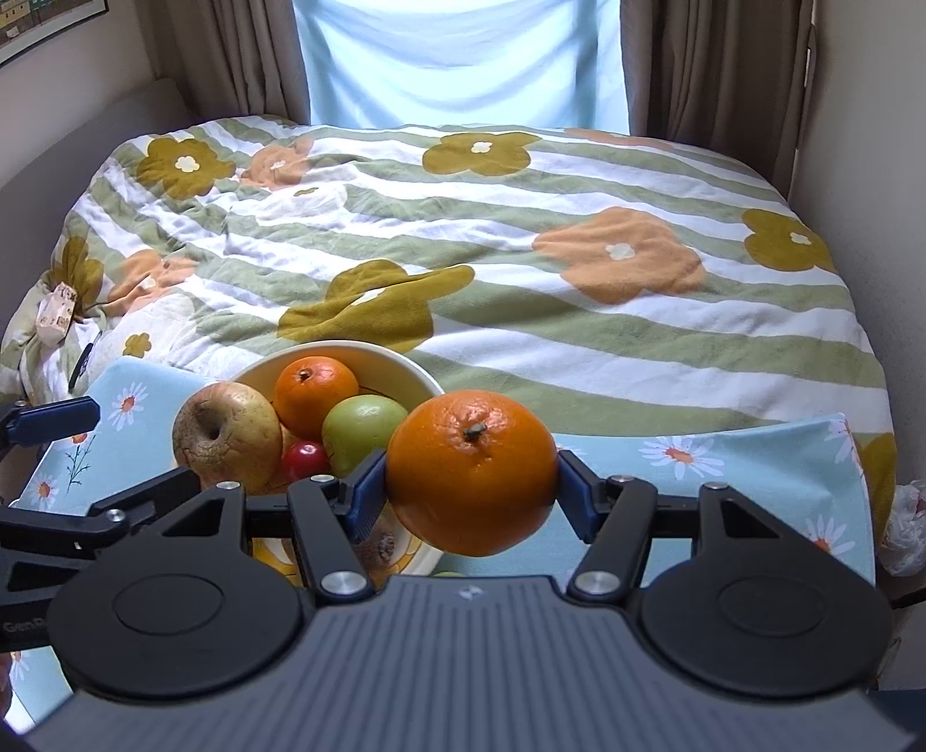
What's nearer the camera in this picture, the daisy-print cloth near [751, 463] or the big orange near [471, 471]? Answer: the big orange
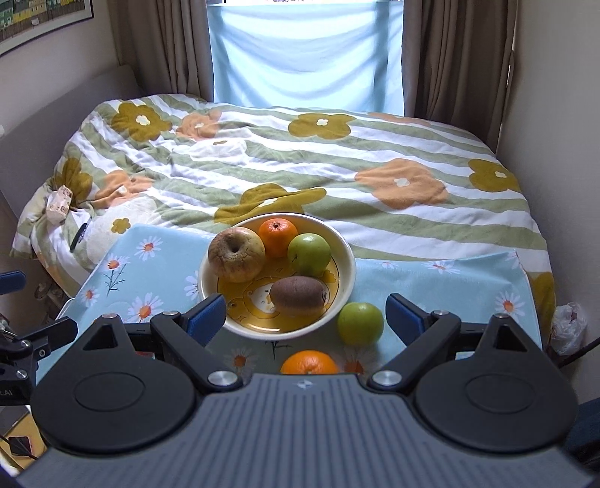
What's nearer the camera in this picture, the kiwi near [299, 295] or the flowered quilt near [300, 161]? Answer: the kiwi
